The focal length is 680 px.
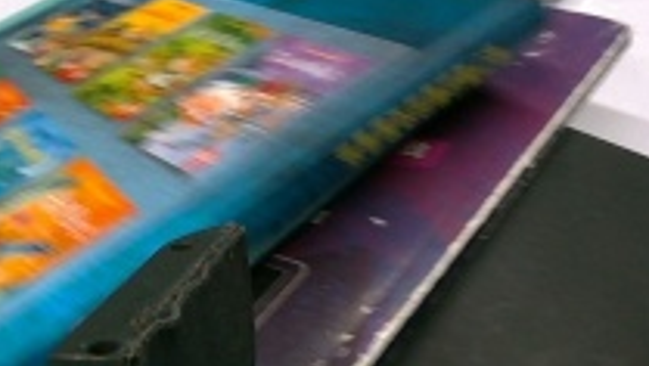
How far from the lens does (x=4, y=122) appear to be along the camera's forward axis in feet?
0.716

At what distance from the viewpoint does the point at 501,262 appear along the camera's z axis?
5.84 inches

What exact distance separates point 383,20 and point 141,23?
0.308ft

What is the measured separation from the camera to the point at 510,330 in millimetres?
135

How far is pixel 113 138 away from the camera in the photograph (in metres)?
0.191

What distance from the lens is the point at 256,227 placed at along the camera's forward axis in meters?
0.147

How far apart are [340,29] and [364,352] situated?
0.350ft

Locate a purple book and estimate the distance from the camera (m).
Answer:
[426, 246], 0.146 m

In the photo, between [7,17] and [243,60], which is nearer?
[243,60]

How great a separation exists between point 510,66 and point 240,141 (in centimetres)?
7.8

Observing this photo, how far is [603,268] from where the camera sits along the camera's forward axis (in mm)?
140

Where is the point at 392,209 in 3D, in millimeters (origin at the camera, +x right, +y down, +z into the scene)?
(16, 6, 157)

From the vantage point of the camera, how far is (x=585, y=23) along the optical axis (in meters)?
0.198

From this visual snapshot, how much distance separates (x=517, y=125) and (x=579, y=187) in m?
0.023

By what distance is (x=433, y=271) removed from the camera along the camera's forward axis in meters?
0.141

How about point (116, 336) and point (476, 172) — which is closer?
point (116, 336)

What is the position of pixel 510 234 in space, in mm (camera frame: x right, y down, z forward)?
(44, 12, 154)

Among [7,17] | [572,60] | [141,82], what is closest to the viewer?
[572,60]
